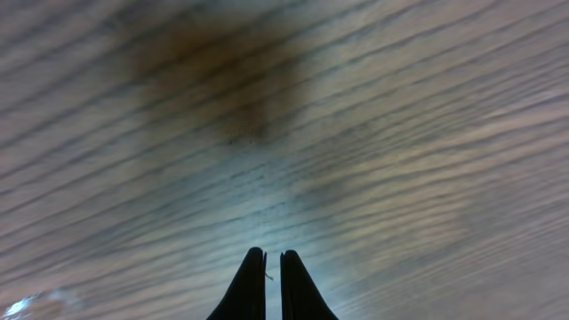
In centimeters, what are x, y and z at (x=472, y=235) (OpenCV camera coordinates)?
(11.5, 4.6, 17.2)

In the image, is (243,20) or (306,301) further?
(243,20)

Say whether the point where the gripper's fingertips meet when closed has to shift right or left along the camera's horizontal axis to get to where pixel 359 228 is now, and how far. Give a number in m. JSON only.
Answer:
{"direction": "right", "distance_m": 0.042}

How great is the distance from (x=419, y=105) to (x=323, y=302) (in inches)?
4.04

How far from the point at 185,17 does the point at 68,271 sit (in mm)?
127

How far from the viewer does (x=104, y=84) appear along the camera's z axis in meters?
0.104

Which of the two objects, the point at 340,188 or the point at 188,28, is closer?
the point at 188,28

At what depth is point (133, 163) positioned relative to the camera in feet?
0.389

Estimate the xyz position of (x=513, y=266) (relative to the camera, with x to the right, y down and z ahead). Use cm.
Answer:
(15.5, 7.2, 19.1)

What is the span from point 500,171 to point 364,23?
0.113 metres

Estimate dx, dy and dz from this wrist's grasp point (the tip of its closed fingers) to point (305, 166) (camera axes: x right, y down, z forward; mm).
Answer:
(11, -31, 38)

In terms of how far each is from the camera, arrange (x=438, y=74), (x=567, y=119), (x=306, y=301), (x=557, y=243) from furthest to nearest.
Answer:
(x=557, y=243) → (x=567, y=119) → (x=438, y=74) → (x=306, y=301)

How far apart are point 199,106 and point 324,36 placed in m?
0.055

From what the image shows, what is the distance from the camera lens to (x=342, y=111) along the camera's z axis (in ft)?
0.410

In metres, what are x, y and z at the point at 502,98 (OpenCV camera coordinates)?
(0.105, -0.029, 0.136)

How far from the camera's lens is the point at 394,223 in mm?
157

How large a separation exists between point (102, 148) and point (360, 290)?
0.519ft

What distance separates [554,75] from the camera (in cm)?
13.5

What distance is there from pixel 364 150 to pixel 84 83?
4.59 inches

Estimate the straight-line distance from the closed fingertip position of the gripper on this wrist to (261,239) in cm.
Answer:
5.3

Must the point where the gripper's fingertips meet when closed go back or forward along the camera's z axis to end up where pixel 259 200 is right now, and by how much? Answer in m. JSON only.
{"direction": "forward", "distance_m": 0.042}

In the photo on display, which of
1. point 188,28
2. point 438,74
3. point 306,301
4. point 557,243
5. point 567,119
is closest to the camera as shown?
point 306,301

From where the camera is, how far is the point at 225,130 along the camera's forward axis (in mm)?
119

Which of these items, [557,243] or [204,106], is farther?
[557,243]

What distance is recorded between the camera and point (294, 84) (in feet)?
0.382

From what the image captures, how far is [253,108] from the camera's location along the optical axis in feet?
0.386

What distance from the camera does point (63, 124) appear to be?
108 mm
